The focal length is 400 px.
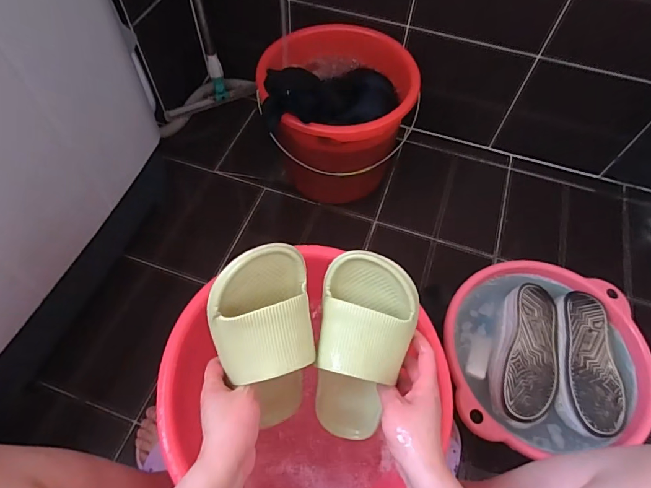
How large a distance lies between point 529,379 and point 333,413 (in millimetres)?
385

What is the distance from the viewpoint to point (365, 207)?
3.403ft

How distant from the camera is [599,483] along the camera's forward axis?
36.8 centimetres

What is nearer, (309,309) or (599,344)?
(309,309)

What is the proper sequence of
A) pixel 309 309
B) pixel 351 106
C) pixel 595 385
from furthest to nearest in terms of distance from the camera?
pixel 351 106, pixel 595 385, pixel 309 309

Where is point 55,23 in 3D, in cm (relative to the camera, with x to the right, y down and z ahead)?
(-37.0, -30.2, 54.4)

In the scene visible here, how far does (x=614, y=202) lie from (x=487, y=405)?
711 millimetres

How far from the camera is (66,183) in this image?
0.64 meters

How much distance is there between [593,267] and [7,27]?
3.842 feet

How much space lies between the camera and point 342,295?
0.45m

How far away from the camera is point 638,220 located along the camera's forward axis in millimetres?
1029

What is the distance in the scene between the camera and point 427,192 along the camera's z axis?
3.587ft

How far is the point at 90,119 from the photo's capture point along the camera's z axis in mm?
644

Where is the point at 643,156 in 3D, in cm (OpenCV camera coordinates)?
(83.3, -22.9, 103.9)

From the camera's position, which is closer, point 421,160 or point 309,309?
point 309,309

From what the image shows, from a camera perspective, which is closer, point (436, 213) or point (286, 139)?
point (286, 139)

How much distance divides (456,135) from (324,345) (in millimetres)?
947

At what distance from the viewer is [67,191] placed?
25.23 inches

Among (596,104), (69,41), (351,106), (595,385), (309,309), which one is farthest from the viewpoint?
(596,104)

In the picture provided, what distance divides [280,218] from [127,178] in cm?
70.6

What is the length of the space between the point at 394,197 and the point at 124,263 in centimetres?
70.9

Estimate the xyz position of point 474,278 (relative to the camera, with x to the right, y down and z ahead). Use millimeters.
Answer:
(295, 68, 787)

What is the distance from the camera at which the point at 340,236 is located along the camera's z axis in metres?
0.99
